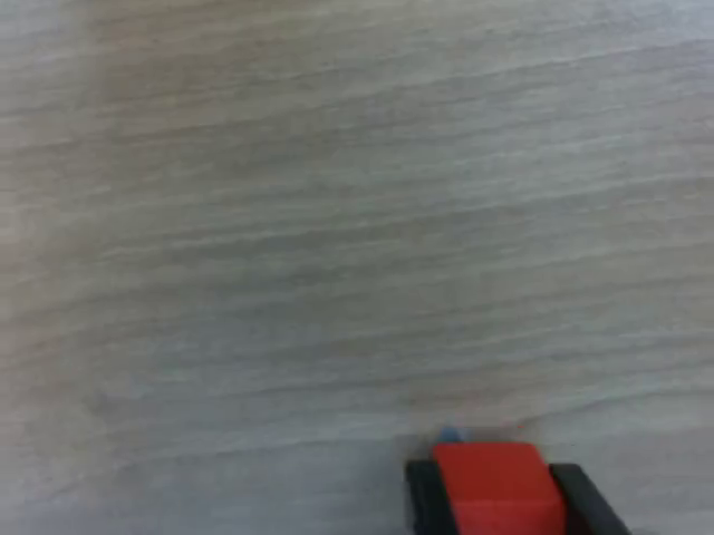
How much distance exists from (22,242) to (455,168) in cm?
10.2

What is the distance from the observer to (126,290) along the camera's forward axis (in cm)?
16.4

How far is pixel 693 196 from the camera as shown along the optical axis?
15.7 centimetres

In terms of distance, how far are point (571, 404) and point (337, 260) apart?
2.72 inches

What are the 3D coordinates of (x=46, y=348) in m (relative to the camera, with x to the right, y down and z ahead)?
(-0.075, 0.019, 0.168)

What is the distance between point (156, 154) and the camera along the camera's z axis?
15.5cm

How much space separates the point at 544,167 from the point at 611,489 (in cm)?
8.6

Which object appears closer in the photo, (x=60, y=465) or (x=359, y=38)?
(x=359, y=38)

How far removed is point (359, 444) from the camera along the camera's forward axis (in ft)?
0.572

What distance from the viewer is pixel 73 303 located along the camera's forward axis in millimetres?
165

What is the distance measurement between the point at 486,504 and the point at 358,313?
5.2 centimetres

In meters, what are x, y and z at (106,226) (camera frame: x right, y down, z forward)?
(-0.058, -0.010, 0.160)

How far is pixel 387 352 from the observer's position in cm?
16.8

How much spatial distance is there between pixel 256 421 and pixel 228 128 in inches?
2.87

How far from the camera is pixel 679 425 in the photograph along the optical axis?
17.3cm

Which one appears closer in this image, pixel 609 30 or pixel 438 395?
pixel 609 30

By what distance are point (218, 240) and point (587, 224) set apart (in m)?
0.086

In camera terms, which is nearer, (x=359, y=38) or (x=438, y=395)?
(x=359, y=38)

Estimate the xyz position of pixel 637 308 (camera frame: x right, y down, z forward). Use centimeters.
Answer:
(6.7, 0.9, 16.5)

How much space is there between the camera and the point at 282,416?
17.2 cm

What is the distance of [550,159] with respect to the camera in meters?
0.155
